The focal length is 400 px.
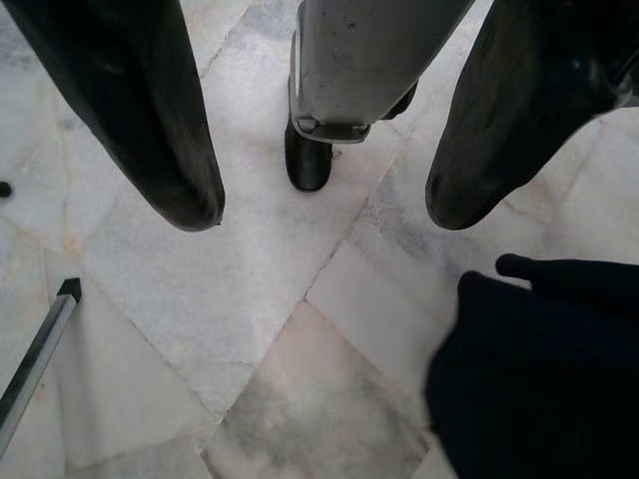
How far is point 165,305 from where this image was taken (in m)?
0.61

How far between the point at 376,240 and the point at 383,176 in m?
0.10

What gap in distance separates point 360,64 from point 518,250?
56.1 centimetres

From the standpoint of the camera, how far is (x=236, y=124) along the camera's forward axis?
2.015 ft

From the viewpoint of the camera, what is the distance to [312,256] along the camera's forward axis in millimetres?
623

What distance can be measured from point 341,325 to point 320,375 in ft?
0.28

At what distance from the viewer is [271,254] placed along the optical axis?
619 mm

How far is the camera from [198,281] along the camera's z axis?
0.61 metres

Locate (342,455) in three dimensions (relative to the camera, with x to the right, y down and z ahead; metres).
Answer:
(0.036, 0.330, 0.629)

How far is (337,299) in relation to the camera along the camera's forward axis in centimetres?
62.5

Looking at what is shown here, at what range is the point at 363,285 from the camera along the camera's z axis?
24.67 inches

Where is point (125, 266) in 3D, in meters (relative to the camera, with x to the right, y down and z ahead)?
(-0.296, 0.032, 0.607)

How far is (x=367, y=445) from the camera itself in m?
0.63

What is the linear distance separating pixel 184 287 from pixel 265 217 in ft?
0.54

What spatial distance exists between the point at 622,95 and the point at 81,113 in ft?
0.29

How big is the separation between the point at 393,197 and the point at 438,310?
0.635ft

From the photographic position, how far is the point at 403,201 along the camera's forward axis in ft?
2.07

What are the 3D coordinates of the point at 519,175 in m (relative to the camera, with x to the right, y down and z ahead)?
(0.036, -0.013, 0.073)
